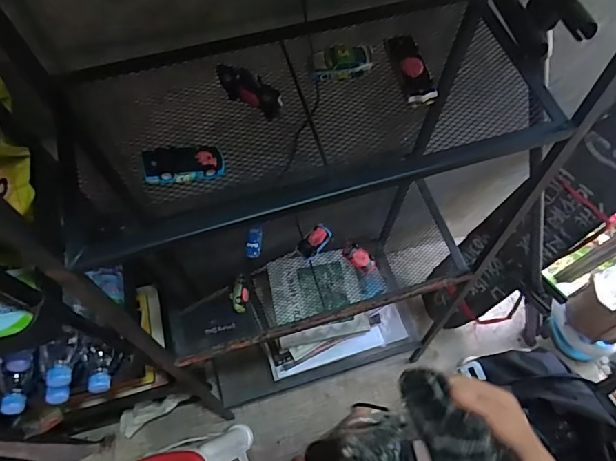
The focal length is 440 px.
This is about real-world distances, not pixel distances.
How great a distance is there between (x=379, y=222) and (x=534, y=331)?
58.2 centimetres

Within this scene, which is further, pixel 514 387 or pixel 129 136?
pixel 514 387

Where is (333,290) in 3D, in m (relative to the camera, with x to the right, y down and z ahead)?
(0.064, 0.154, 1.125)

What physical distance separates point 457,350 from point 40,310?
3.873 ft

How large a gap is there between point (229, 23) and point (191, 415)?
1100 millimetres

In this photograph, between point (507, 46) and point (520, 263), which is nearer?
point (507, 46)

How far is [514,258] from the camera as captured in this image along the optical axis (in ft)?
3.933

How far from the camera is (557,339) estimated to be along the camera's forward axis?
135.1 centimetres

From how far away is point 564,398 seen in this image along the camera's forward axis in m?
0.719

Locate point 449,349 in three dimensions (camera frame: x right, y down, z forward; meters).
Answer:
(0.434, 0.364, 1.350)

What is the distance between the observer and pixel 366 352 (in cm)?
116.1

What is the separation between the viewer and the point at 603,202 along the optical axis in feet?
3.407

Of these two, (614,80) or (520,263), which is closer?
(614,80)

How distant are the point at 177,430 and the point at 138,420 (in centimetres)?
14.9

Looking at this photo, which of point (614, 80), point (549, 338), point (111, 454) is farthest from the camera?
point (549, 338)

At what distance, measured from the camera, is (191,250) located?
41.11 inches

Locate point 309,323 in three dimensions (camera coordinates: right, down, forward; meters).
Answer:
(0.002, 0.161, 0.767)

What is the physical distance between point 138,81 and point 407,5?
15.72 inches

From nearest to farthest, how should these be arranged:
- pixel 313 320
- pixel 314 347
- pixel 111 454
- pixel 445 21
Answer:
pixel 445 21 → pixel 313 320 → pixel 314 347 → pixel 111 454

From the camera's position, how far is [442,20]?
0.640m

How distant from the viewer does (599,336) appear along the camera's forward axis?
1228 millimetres

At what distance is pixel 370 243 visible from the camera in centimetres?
127.1

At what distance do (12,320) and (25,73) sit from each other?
0.288m
